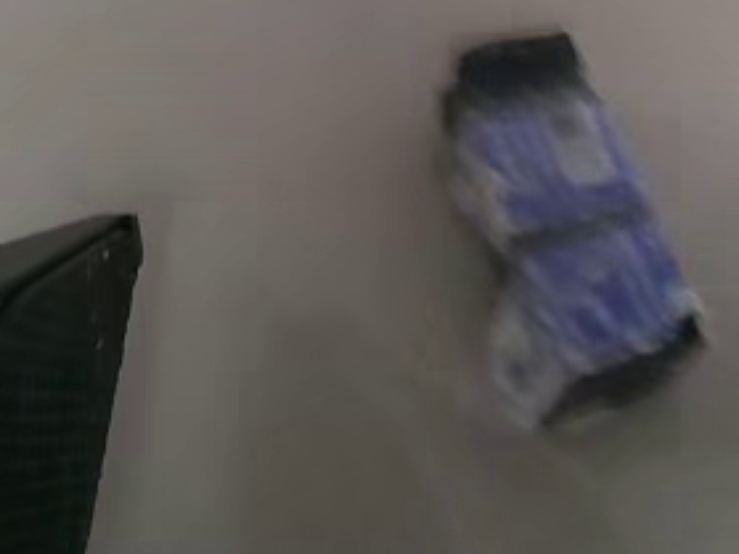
Q: i need the depth for the spot at pixel (131,263)
A) 97 mm
B) 26 mm
C) 14 mm
D) 51 mm
A: A)
Q: the depth at the spot at pixel (78,322)?
A) 86 mm
B) 319 mm
C) 166 mm
D) 45 mm
A: A)
Q: More than 200 mm between the camera and the spot at pixel (682,356)?
A) Yes
B) No
A: B)
Q: I need to know if the spot at pixel (229,467) is closer than 190 mm to the camera.
A) Yes
B) No
A: A)
Q: Find the depth of the spot at pixel (674,258).
A) 107 mm
B) 73 mm
A: A)
Q: Give me the range from the camera to the spot at pixel (716,425).
A) 154 mm
B) 106 mm
C) 222 mm
A: B)
Q: Compute the norm of the vector from the spot at pixel (78,322) to the spot at pixel (229,467).
A: 26 mm.
Q: Give me the depth of the spot at pixel (343,531).
A) 292 mm
B) 489 mm
C) 104 mm
D) 174 mm
A: C)
